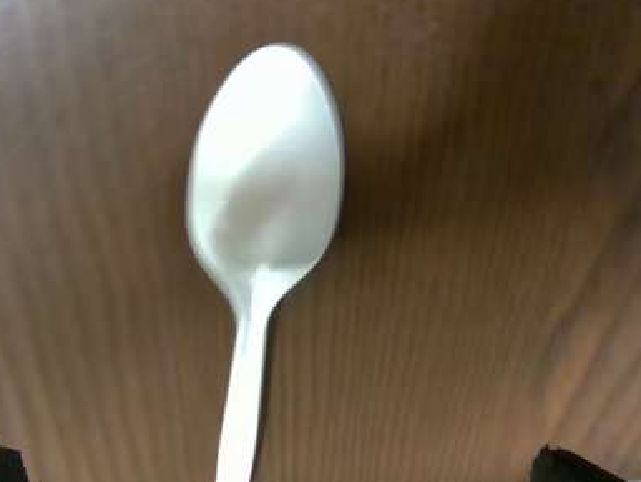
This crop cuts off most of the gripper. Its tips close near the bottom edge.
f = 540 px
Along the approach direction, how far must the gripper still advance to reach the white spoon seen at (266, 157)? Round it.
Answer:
6 cm.
